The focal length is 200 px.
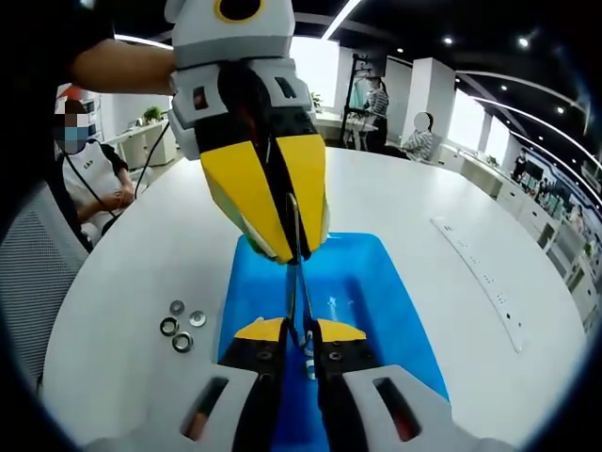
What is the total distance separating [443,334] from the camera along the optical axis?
14.0 centimetres

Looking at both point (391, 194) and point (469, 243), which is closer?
point (469, 243)

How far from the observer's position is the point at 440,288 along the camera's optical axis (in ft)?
0.620

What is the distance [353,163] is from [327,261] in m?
0.429

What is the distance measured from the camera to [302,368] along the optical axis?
0.391ft

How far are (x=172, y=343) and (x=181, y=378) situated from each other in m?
0.032

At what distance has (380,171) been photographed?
0.507 m

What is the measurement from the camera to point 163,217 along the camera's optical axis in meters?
0.253

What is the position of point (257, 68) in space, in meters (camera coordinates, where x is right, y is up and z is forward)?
(-0.028, 0.101, 0.091)

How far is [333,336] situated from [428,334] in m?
0.131

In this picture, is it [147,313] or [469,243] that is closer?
[147,313]

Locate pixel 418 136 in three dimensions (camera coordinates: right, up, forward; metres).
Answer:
(1.268, 1.026, 1.725)

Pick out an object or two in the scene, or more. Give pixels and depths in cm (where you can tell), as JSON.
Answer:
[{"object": "container", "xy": [395, 291], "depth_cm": 13.2}, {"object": "tweezers", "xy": [297, 282]}]

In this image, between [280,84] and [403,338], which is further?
[403,338]

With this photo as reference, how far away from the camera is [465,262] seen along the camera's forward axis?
229 mm

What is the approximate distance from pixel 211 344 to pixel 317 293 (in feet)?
0.346

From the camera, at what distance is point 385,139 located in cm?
206.6

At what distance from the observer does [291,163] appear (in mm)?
72
